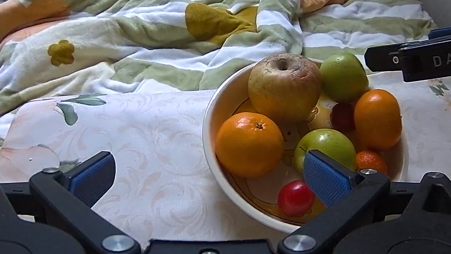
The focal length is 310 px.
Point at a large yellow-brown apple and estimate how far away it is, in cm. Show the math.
Location: (284, 85)
Endpoints: (247, 88), (321, 88)
Span in the image = 321 - 247 = 74 px
Real span ≈ 6.9 cm
Depth = focal length × real span / span in the image = 310 × 6.9 / 74 = 28.9 cm
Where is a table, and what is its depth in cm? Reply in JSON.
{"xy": [135, 138], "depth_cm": 30.2}
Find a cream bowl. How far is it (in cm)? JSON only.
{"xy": [209, 126], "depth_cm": 27.0}
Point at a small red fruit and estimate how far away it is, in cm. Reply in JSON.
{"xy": [296, 197], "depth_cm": 22.2}
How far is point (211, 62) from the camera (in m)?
0.62
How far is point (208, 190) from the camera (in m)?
0.26
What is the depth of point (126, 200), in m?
0.25
